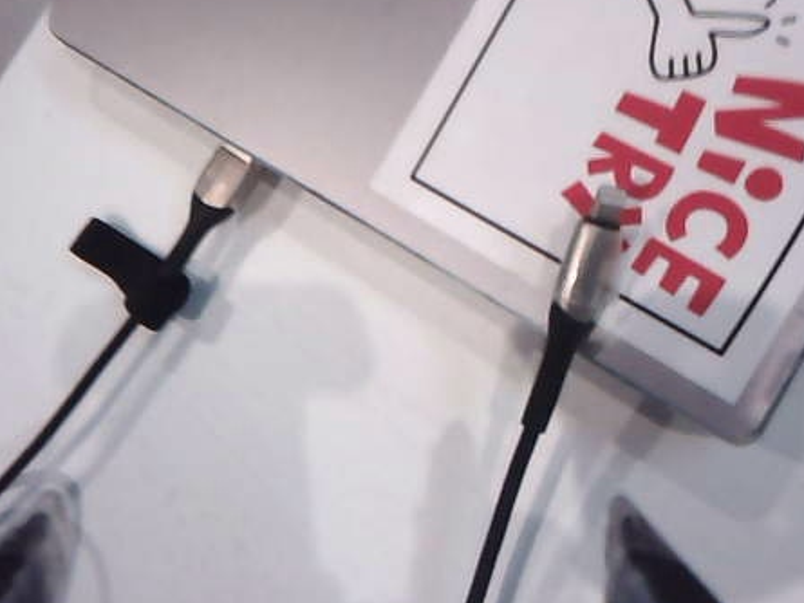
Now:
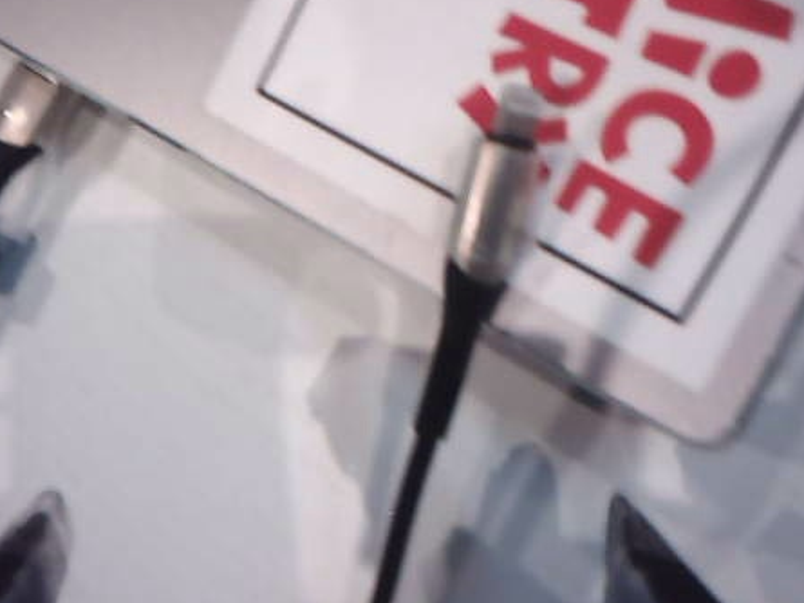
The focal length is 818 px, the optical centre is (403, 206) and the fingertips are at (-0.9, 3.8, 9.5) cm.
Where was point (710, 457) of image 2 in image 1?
[741, 455]
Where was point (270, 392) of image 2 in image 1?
[401, 402]
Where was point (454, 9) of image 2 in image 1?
[558, 128]
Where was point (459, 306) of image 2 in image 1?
[559, 338]
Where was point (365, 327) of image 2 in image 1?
[481, 355]
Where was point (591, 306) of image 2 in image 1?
[656, 341]
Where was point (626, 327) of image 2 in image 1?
[681, 357]
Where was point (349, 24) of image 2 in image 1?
[481, 133]
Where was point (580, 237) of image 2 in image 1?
[650, 292]
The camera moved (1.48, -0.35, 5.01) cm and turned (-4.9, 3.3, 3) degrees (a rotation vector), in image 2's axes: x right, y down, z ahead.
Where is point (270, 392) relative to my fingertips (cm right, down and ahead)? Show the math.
In image 1: (401, 402)
Lens distortion: small
With the camera's turn undone = (401, 402) rotated by (4.9, -3.3, -3) degrees = (363, 331)
Shift in x = 363 - 270 = 93 px
Pixels from centre = 363 - 403 = -40 px
Depth = (focal length * move right - pixels from centre * move ahead) / shift = (818 * 1.48 - (-40) * 5.01) / 93 = (1210.64 - (-200.4)) / 93 = 1411.04 / 93 = 15.2 cm
Right of the camera = (x - centre x) * depth / focal length = (270 - 403) * 15.2 / 818 = -2.5 cm
Down from the camera = (y - centre y) * depth / focal length = (392 - 206) * 15.2 / 818 = 3.5 cm
From the fingertips = (right, down, depth) - fingertips = (-2.5, 3.5, 15.2) - (-0.9, 3.8, 9.5) = (-1.6, -0.3, 5.7) cm
If I closed now, would that point be between the fingertips? no
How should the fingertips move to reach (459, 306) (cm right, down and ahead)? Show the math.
In image 1: (559, 338)
Lens distortion: small
With the camera's turn undone = (559, 338) rotated by (4.9, -3.3, -3) degrees = (514, 259)
Shift in x = 514 - 459 = 55 px
Pixels from centre = 514 - 403 = 111 px
Depth = (focal length * move right - pixels from centre * move ahead) / shift = (818 * 1.48 - 111 * 5.01) / 55 = (1210.64 - 556.11) / 55 = 654.53 / 55 = 11.9 cm
Right of the camera = (x - centre x) * depth / focal length = (459 - 403) * 11.9 / 818 = 0.8 cm
Down from the camera = (y - centre y) * depth / focal length = (306 - 206) * 11.9 / 818 = 1.5 cm
From the fingertips = (right, down, depth) - fingertips = (0.8, 1.5, 11.9) - (-0.9, 3.8, 9.5) = (1.7, -2.3, 2.4) cm
If I closed now, would that point be between the fingertips? no
